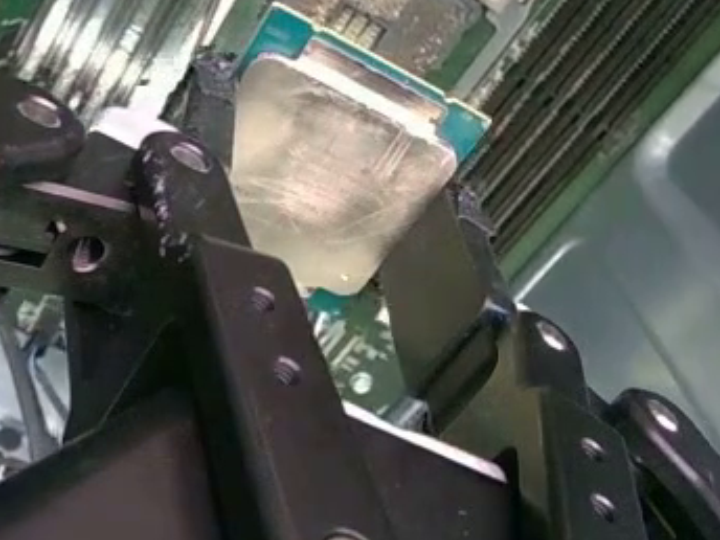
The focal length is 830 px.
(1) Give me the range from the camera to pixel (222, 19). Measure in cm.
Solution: 22.0
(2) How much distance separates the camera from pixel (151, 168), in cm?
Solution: 10.4
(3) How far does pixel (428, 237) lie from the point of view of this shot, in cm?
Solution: 14.9
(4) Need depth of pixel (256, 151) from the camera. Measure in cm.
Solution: 14.2
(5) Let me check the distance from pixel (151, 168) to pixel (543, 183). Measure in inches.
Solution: 6.9
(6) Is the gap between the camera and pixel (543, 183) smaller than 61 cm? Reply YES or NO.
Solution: YES.
